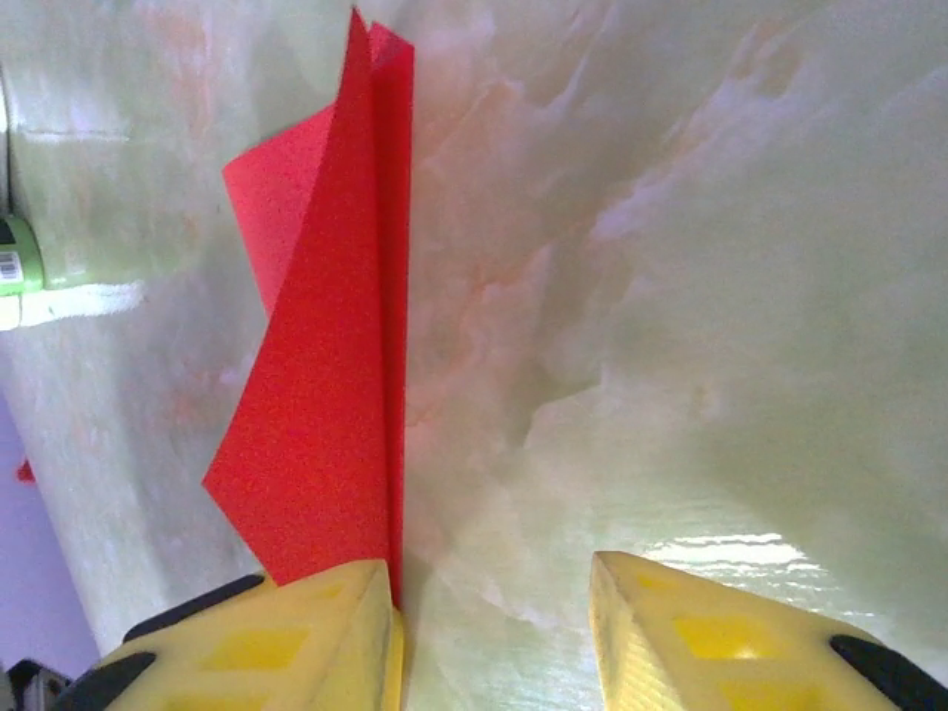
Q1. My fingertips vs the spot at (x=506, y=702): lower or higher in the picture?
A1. Higher

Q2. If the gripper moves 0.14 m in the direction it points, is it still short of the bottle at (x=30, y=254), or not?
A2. Yep

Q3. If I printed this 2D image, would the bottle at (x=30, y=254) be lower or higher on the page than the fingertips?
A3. Higher

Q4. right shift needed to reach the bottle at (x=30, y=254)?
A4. Nope

